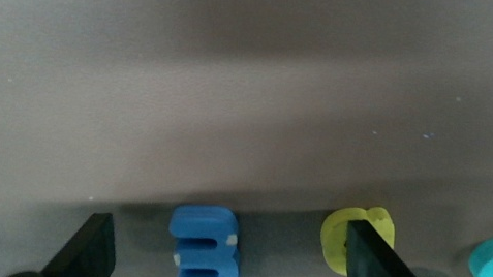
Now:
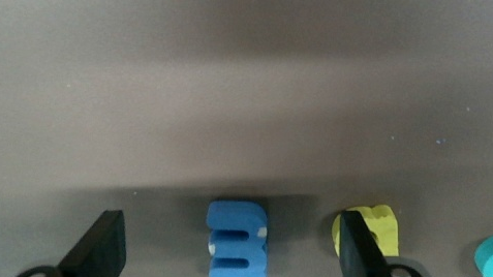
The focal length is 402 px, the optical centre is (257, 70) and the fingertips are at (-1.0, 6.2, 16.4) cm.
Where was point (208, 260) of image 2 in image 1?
[174, 272]
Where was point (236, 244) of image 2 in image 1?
[203, 253]
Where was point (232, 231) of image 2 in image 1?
[198, 239]
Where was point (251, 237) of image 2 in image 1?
[220, 245]
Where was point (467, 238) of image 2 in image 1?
[461, 242]
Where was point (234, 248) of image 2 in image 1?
[201, 258]
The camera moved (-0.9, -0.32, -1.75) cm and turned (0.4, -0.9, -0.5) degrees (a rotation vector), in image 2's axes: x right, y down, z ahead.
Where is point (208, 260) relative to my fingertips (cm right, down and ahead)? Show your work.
Match in image 1: (174, 272)
Lens distortion: small
Without the rotation = (174, 272) rotated by (-0.4, 0.9, 0.5) degrees = (179, 274)
Parallax in x = 179 − 208 = -29 px
Pixels from centre = 179 − 257 = -78 px
Depth = (focal length × move right − pixels from centre × move ahead) / parallax = (402 × (-0.9) − (-78) × (-1.75)) / (-29) = (-361.8 − 136.5) / (-29) = -498.3 / (-29) = 17.2 cm
Right of the camera = (x − centre x) × depth / focal length = (208 − 257) × 17.2 / 402 = -2.1 cm
Down from the camera = (y − centre y) × depth / focal length = (260 − 70) × 17.2 / 402 = 8.1 cm
From the fingertips = (right, down, depth) − fingertips = (-2.1, 8.1, 17.2) − (-1.0, 6.2, 16.4) = (-1.1, 1.9, 0.8) cm
Would the fingertips close on that exact spot? no
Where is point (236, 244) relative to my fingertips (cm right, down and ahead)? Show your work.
Match in image 1: (203, 253)
Lens distortion: small
Without the rotation = (203, 253) rotated by (-0.4, 0.9, 0.5) degrees = (208, 256)
Parallax in x = 208 − 236 = -28 px
Pixels from centre = 208 − 257 = -49 px
Depth = (focal length × move right − pixels from centre × move ahead) / parallax = (402 × (-0.9) − (-49) × (-1.75)) / (-28) = (-361.8 − 85.75) / (-28) = -447.55 / (-28) = 16.0 cm
Right of the camera = (x − centre x) × depth / focal length = (236 − 257) × 16.0 / 402 = -0.8 cm
Down from the camera = (y − centre y) × depth / focal length = (244 − 70) × 16.0 / 402 = 6.9 cm
From the fingertips = (right, down, depth) − fingertips = (-0.8, 6.9, 16.0) − (-1.0, 6.2, 16.4) = (0.2, 0.7, -0.4) cm
Would the fingertips close on that exact spot? yes
